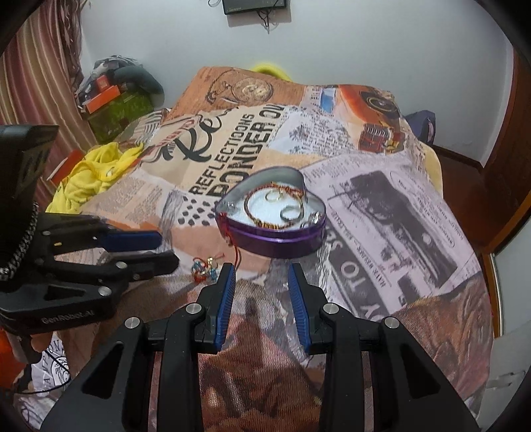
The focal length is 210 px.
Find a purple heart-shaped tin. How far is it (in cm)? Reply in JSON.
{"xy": [282, 244], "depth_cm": 16.5}
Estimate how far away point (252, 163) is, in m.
0.287
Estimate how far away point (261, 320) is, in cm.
14.4
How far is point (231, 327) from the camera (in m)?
0.142
